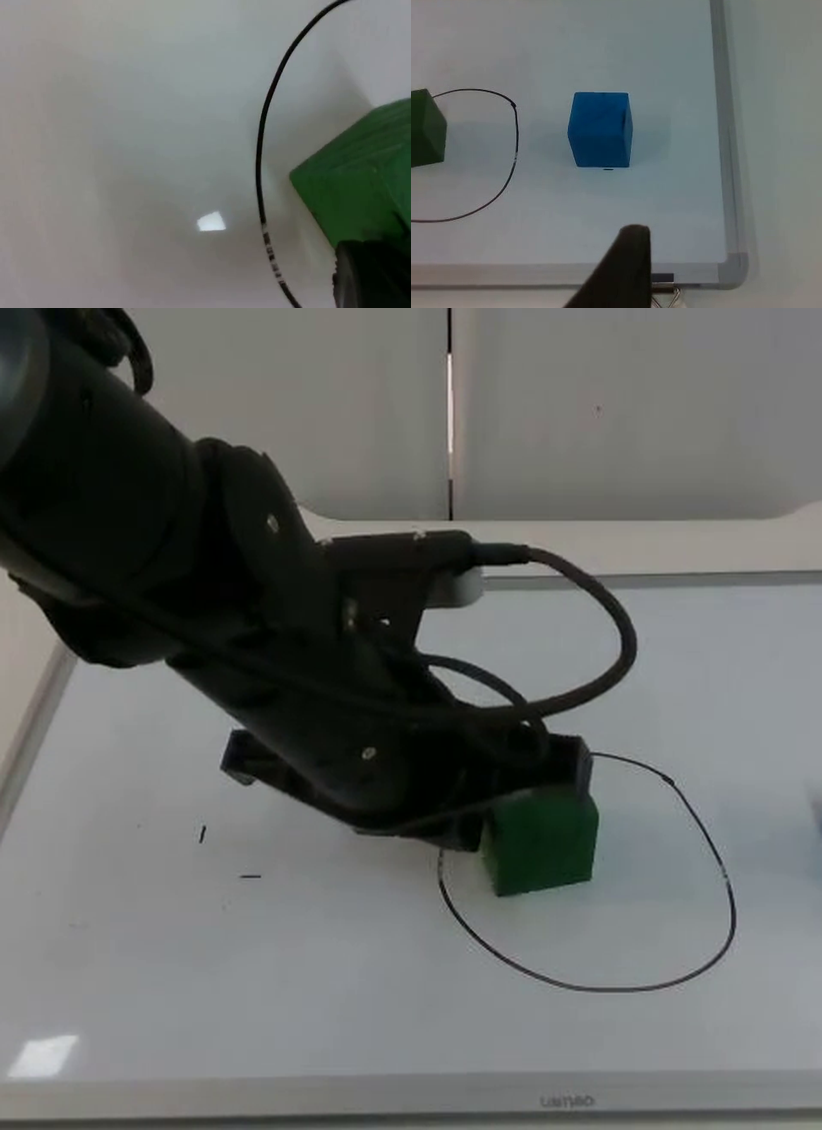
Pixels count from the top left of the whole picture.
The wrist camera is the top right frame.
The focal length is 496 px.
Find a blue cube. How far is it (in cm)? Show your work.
Pixel: (601, 127)
Opposite edges: (600, 93), (600, 167)
Span in pixels = 167 - 93 = 74 px
Physical span ≈ 6.6 cm
Distance from the camera = focal length × physical span / span in pixels = 496 × 6.6 / 74 = 44.2 cm
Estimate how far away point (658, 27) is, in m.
0.57
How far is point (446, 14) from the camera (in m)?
0.61
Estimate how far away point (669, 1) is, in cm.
60.8
